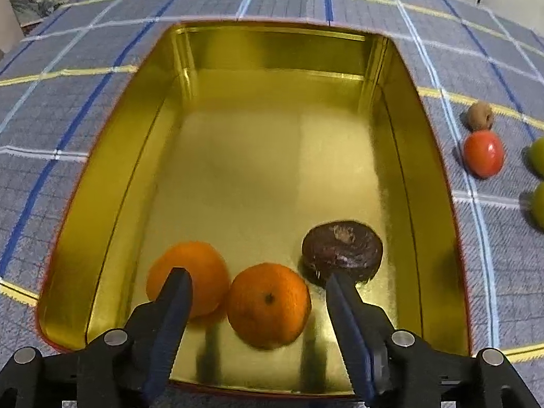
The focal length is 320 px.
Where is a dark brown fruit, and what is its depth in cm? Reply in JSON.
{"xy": [342, 251], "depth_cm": 13.8}
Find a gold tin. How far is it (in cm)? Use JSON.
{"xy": [428, 152], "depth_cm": 15.4}
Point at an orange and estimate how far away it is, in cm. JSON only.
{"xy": [269, 304], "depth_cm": 12.6}
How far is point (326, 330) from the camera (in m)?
0.15
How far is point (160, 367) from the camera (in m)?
0.07
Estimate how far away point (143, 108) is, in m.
0.20
